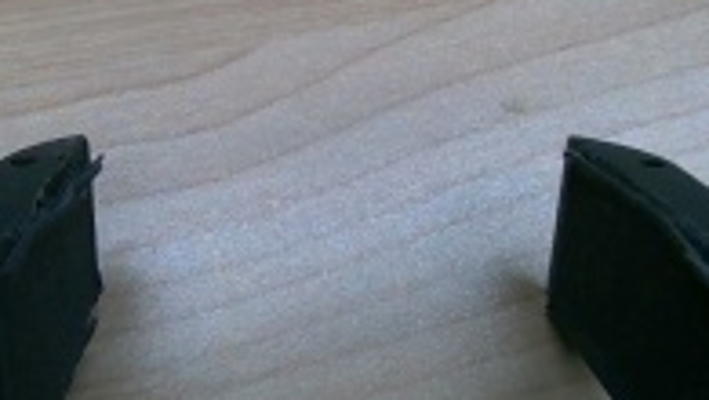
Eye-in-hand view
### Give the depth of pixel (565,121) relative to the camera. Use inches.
around 5.0 in

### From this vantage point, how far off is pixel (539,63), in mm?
around 132 mm

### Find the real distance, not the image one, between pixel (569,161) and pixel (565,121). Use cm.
around 3.9 cm

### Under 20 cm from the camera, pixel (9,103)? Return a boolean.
true

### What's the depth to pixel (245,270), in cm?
around 11.1 cm

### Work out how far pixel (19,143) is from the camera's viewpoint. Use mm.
around 115 mm

